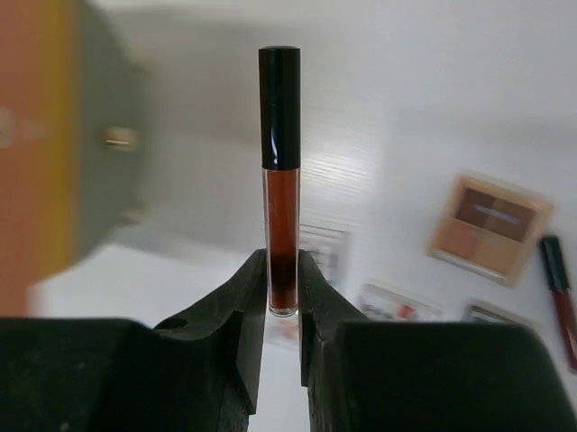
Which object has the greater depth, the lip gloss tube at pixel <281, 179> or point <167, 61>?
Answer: point <167, 61>
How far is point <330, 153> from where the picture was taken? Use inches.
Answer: 12 inches
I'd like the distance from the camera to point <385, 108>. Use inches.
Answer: 11 inches
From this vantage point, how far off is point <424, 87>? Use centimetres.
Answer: 27 centimetres
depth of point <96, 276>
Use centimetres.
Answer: 41 centimetres
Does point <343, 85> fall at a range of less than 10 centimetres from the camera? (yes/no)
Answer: no
